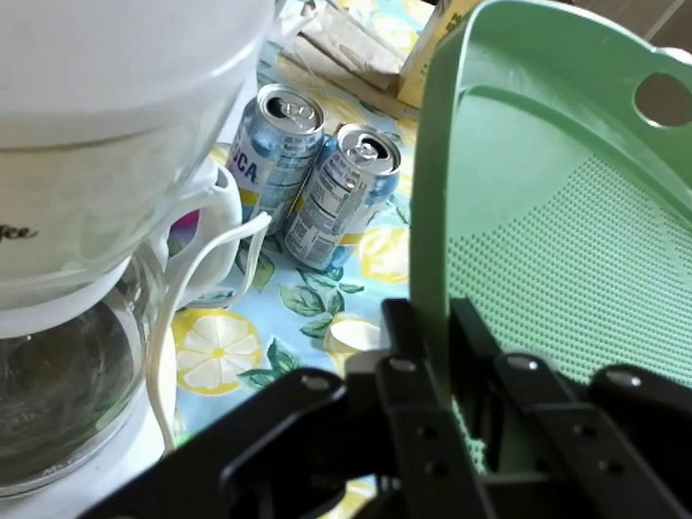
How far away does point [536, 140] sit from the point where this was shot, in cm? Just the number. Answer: 24.1
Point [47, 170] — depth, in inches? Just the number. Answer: 5.0
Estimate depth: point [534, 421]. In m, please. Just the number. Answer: 0.104
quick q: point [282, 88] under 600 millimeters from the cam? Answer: yes
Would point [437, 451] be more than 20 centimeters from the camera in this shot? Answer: no
